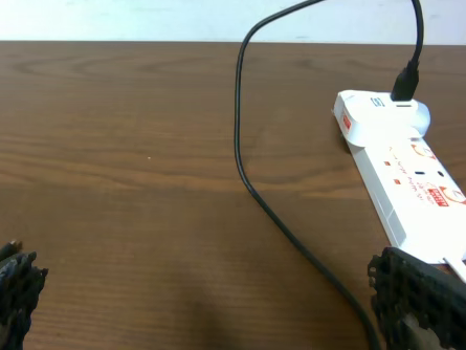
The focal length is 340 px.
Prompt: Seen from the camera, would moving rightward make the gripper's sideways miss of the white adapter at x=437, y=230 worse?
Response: no

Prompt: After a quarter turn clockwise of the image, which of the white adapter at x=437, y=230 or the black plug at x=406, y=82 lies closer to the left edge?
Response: the white adapter

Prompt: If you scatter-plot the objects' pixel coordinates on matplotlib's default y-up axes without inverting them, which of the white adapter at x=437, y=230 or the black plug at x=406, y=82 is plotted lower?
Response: the black plug

